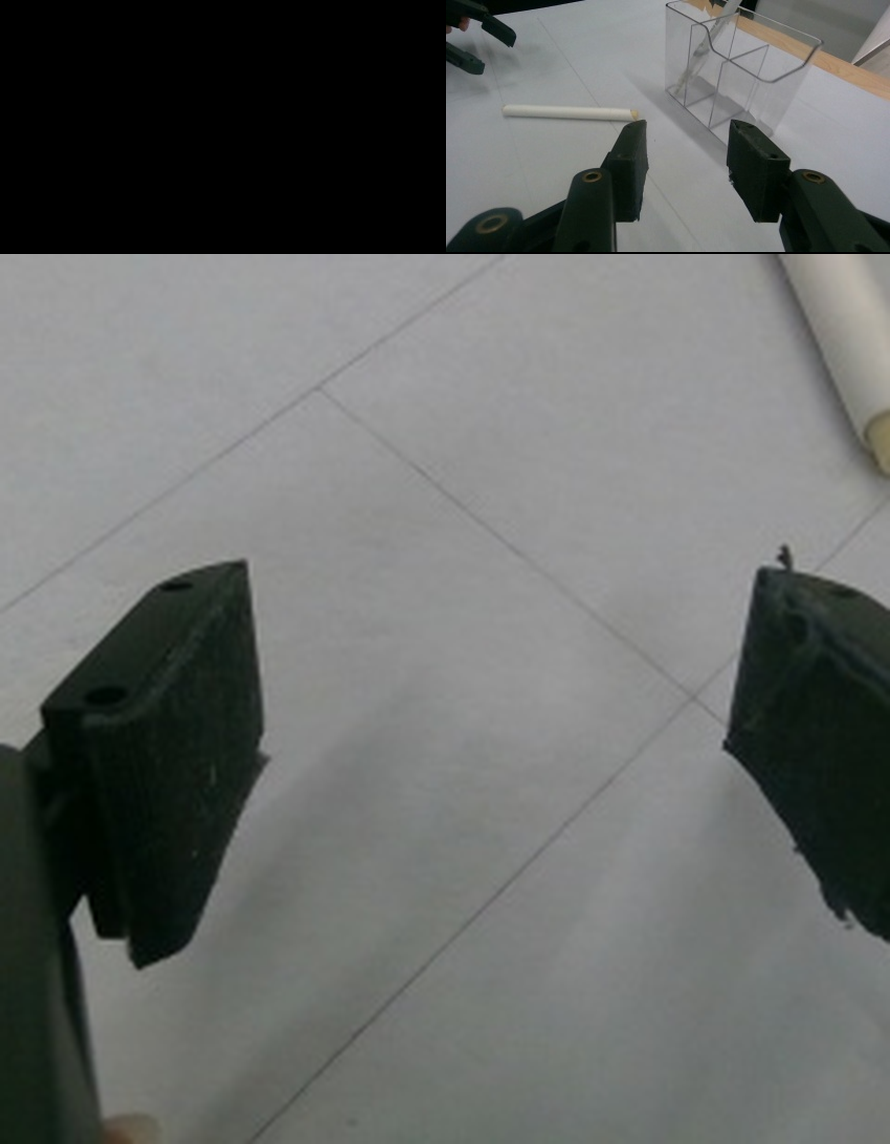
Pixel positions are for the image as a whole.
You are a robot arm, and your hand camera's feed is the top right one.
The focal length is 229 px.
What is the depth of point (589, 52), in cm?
35.0
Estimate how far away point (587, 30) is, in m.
0.402
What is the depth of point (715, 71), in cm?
19.1
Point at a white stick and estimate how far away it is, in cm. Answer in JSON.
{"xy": [568, 113], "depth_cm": 24.3}
